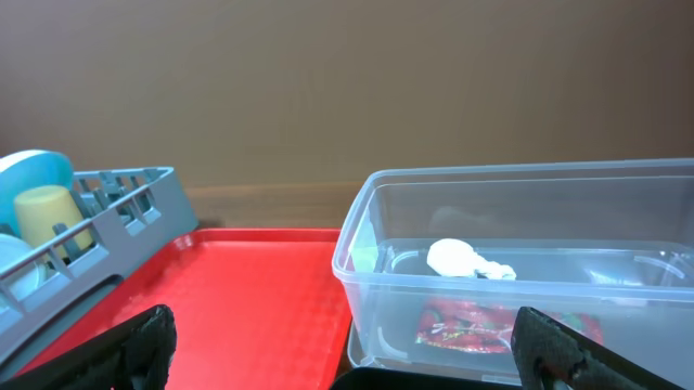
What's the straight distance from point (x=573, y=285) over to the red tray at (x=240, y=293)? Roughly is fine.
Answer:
33 cm
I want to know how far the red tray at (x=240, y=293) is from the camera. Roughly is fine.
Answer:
40 cm
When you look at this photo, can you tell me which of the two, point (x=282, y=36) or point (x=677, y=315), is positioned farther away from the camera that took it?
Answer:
point (x=282, y=36)
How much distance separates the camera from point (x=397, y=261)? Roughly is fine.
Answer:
41 cm
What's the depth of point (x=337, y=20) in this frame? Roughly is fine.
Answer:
54 cm
